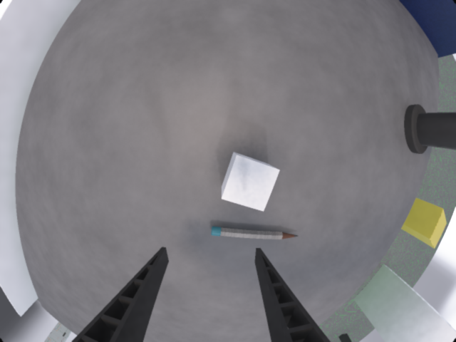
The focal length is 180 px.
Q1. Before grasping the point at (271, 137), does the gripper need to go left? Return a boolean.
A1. False

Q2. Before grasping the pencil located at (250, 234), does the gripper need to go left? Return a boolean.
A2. False

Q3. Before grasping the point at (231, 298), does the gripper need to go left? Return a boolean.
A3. False

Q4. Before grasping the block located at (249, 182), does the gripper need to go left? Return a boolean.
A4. False

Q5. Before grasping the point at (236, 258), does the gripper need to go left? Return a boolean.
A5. False

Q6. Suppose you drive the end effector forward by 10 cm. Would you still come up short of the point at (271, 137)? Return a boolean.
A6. False

